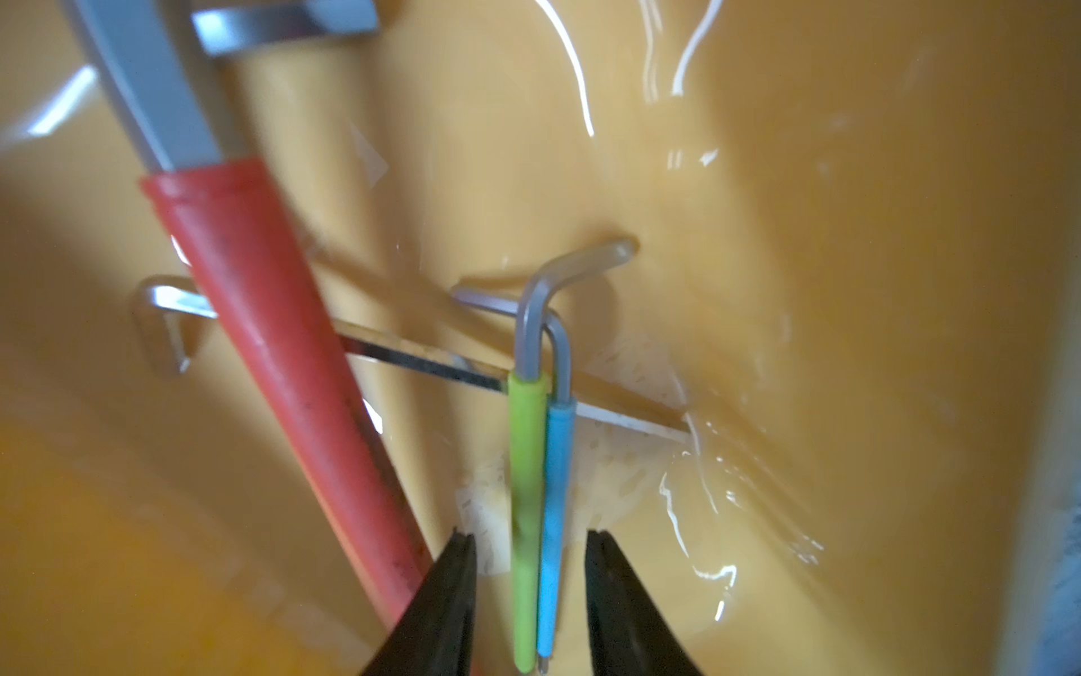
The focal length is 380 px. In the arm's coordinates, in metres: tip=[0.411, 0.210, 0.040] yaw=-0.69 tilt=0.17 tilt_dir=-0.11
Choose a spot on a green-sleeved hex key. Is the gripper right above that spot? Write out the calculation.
Green-sleeved hex key: pixel (526, 497)
Where the gripper would land: (532, 529)
Gap right in the image ~ -0.001 m
Gap up in the image ~ 0.012 m
Image right, in the arm's axes = (cos(yaw), sin(yaw)) = (cos(-0.69), sin(-0.69)) = (0.771, -0.637)
Image up, in the arm's axes = (-sin(yaw), cos(yaw)) = (0.637, 0.771)
Move = gap right * image right + gap up * image up = -0.001 * (0.771, -0.637) + 0.012 * (0.637, 0.771) = (0.007, 0.010) m
New position = tip + move = (0.411, 0.210) + (0.007, 0.010) = (0.418, 0.220) m
Distance to move = sqrt(0.007**2 + 0.010**2) = 0.012 m
Lined up (within 0.02 m)? 0.012 < 0.02, so yes
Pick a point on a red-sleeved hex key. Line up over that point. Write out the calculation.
Red-sleeved hex key: pixel (280, 364)
Where the gripper would land: (532, 529)
Gap right in the image ~ -0.042 m
Gap up in the image ~ 0.056 m
Image right, in the arm's axes = (cos(yaw), sin(yaw)) = (cos(-0.69), sin(-0.69)) = (0.771, -0.637)
Image up, in the arm's axes = (-sin(yaw), cos(yaw)) = (0.637, 0.771)
Move = gap right * image right + gap up * image up = -0.042 * (0.771, -0.637) + 0.056 * (0.637, 0.771) = (0.003, 0.070) m
New position = tip + move = (0.411, 0.210) + (0.003, 0.070) = (0.414, 0.280) m
Distance to move = sqrt(0.003**2 + 0.070**2) = 0.070 m
Lined up before moving (within 0.02 m)? 0.070 >= 0.02, so no
